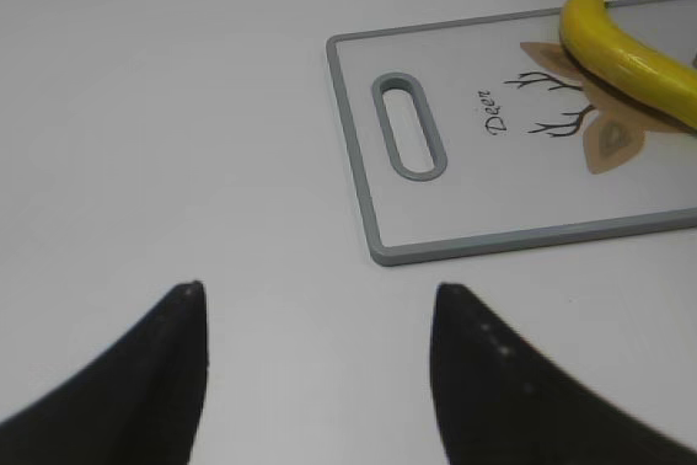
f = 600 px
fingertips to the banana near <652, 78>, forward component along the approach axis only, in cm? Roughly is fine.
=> approximately 32cm
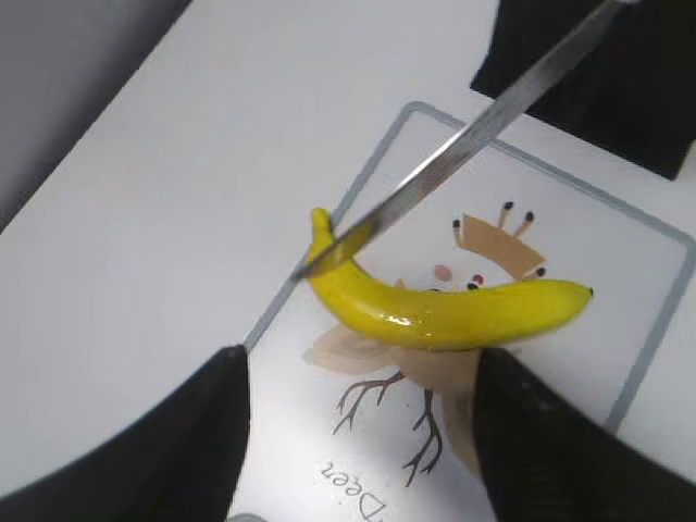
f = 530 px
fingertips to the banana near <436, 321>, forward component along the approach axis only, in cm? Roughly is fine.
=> approximately 18cm
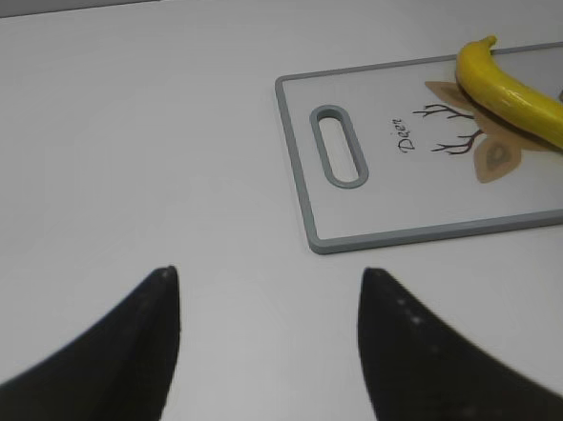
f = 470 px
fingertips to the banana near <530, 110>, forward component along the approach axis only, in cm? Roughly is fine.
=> approximately 32cm
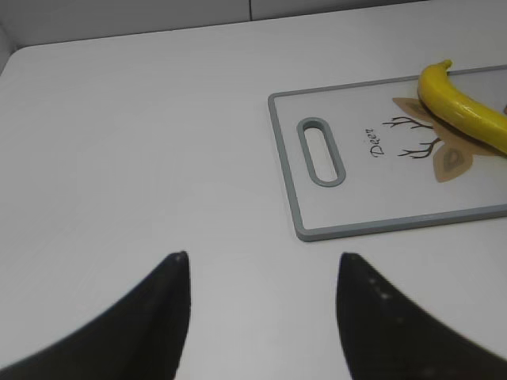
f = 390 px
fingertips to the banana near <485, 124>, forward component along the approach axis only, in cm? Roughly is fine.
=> approximately 31cm
